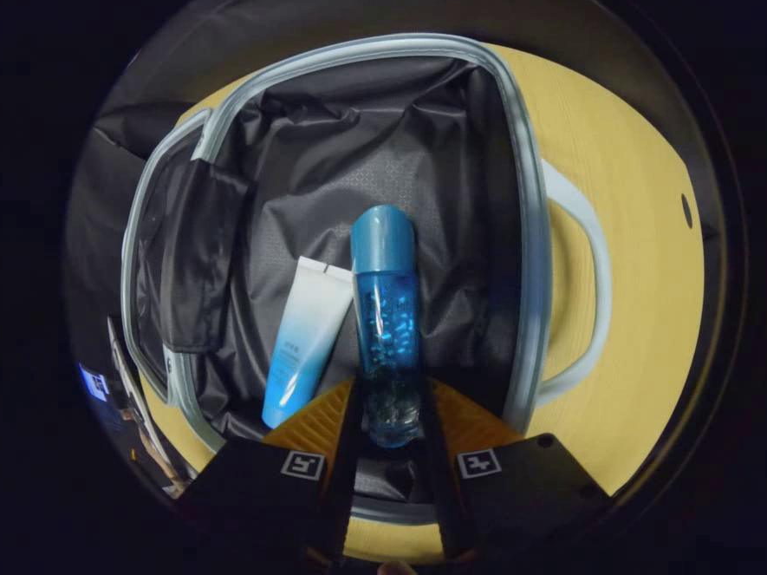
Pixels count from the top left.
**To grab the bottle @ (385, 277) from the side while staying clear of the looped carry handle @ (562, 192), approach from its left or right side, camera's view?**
Left.

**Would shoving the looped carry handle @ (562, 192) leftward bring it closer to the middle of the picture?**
Yes.

